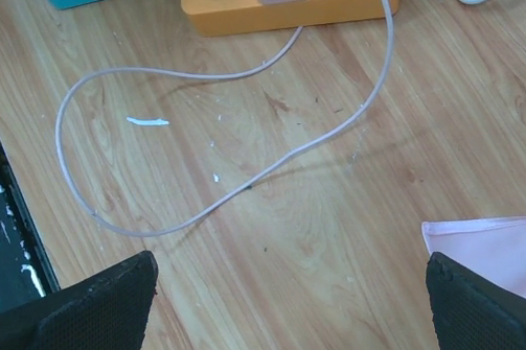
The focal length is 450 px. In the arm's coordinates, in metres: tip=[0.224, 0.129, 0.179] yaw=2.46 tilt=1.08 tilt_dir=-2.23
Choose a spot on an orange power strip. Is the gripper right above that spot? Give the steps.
Orange power strip: at (224, 8)
Spot straight below the gripper: (307, 283)
Gap right in the picture ≈ -0.059 m
Gap up in the picture ≈ 0.192 m
Picture right, in the arm's axes = (cos(yaw), sin(yaw)) = (cos(2.46), sin(2.46)) = (-0.777, 0.630)
Picture up, in the arm's axes = (-sin(yaw), cos(yaw)) = (-0.630, -0.777)
Move = gap right × picture right + gap up × picture up = -0.059 × (-0.777, 0.630) + 0.192 × (-0.630, -0.777) = (-0.075, -0.186) m
New position = tip + move = (0.224, 0.129) + (-0.075, -0.186) = (0.149, -0.057) m
Distance to move = √((-0.075)² + (-0.186)²) = 0.201 m
Lined up (within 0.02 m)? 0.201 ≥ 0.02, so no
